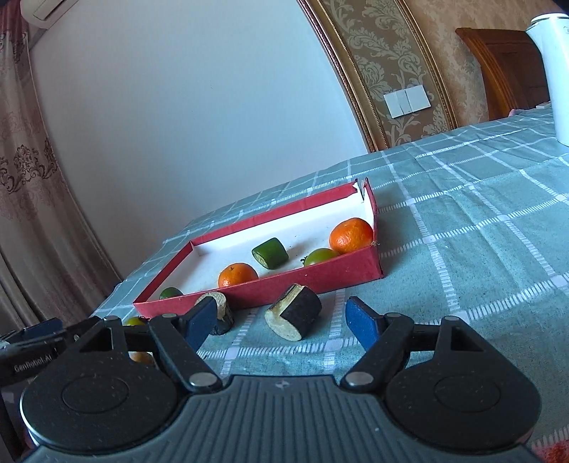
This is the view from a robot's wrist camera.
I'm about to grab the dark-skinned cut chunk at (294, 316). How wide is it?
About 44 mm, judging by the image.
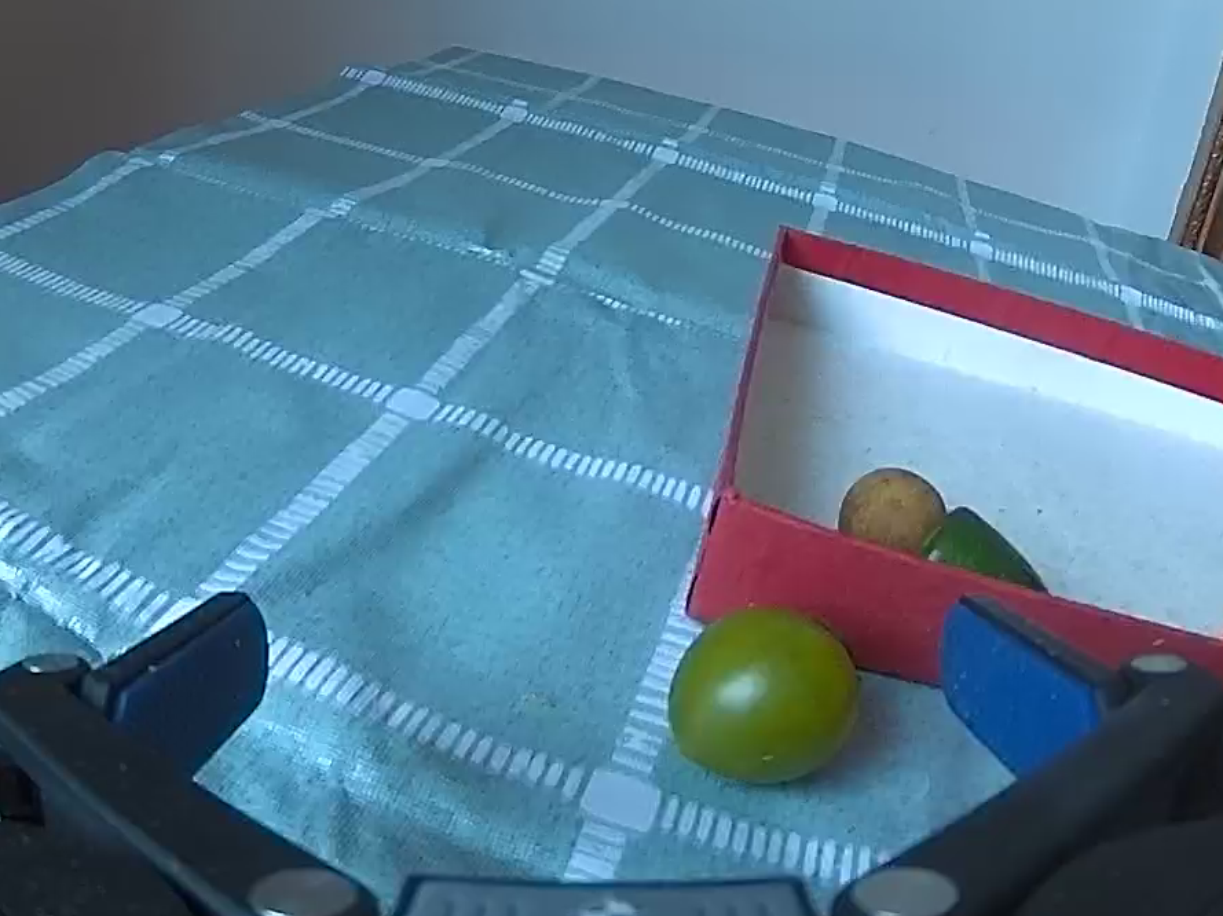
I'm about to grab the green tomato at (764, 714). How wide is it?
About 35 mm, judging by the image.
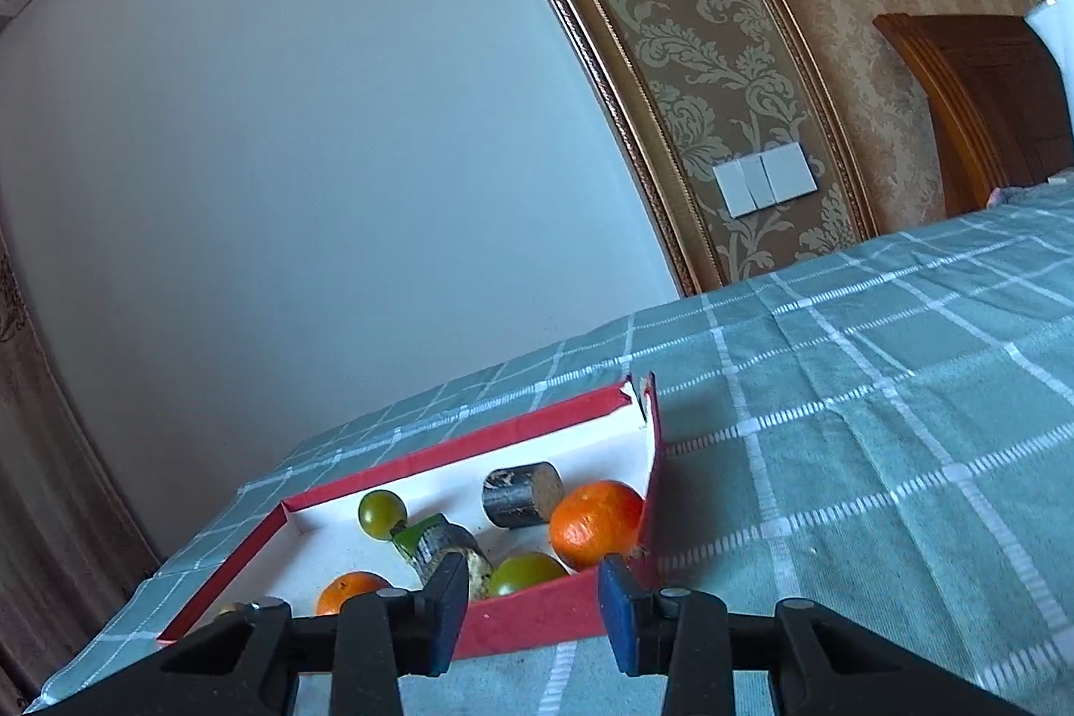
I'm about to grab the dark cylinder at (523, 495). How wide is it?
About 46 mm, judging by the image.
